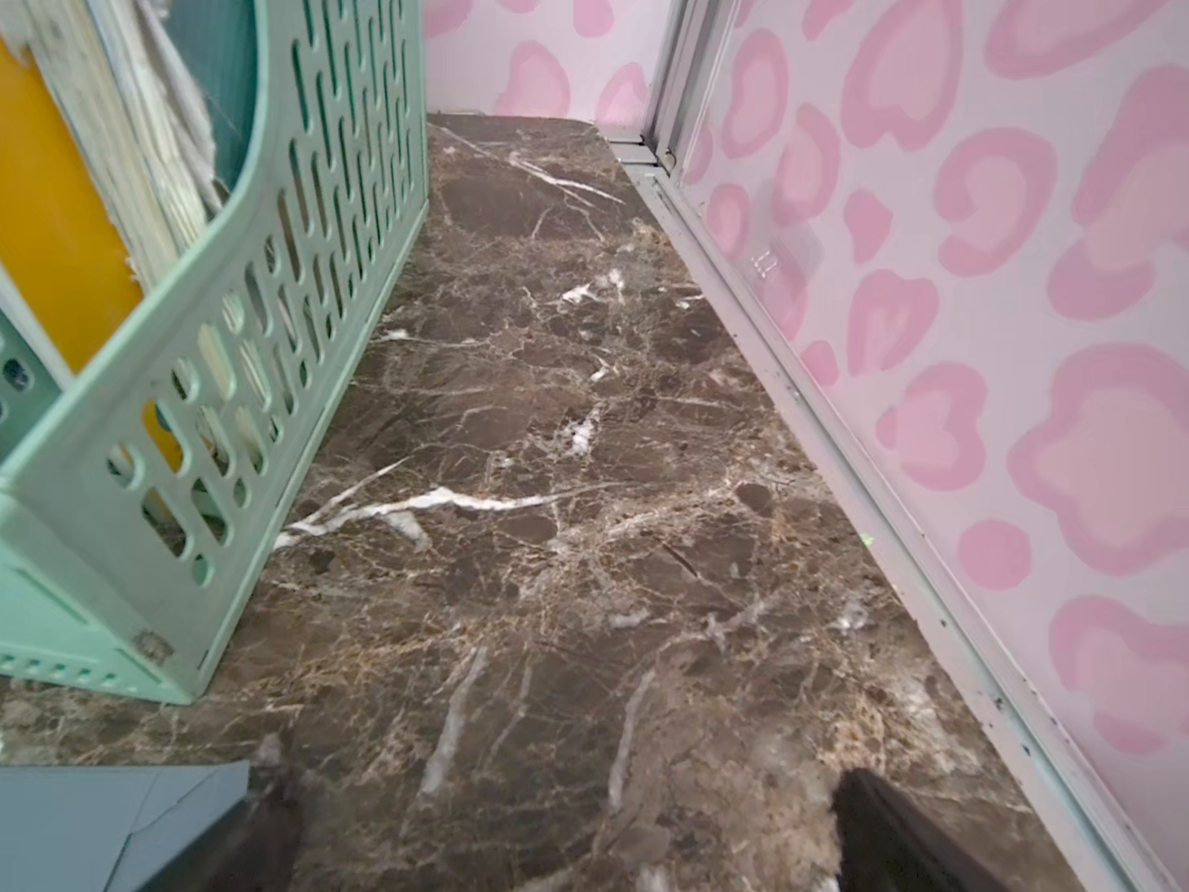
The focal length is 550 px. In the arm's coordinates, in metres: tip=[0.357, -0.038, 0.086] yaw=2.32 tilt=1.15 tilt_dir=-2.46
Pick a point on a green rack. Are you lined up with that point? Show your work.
Green rack: pixel (71, 564)
Where the gripper would land if it went straight down: (530, 863)
Offset right in the image ≈ -0.099 m
Offset up in the image ≈ 0.035 m
Image right, in the arm's axes = (cos(yaw), sin(yaw)) = (cos(2.32), sin(2.32)) = (-0.681, 0.732)
Image up, in the arm's axes = (-sin(yaw), cos(yaw)) = (-0.732, -0.681)
Move = offset right × image right + offset up × image up = -0.099 × (-0.681, 0.732) + 0.035 × (-0.732, -0.681) = (0.042, -0.096) m
Target = tip + move = (0.357, -0.038) + (0.042, -0.096) = (0.399, -0.134) m
Distance to move = √(0.042² + (-0.096)²) = 0.105 m
Lined up (within 0.02 m)? 0.105 ≥ 0.02, so no
